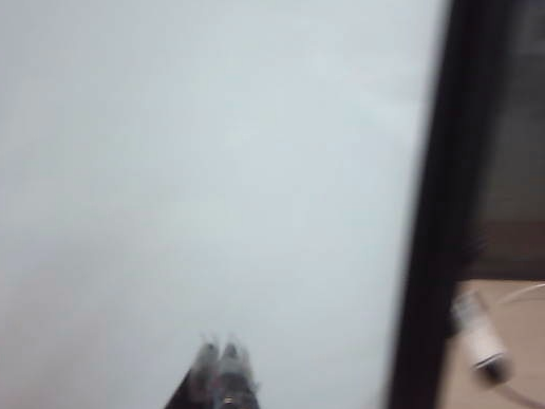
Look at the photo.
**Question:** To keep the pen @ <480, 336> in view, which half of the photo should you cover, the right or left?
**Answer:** left

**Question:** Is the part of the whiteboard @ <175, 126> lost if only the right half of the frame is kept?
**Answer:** yes

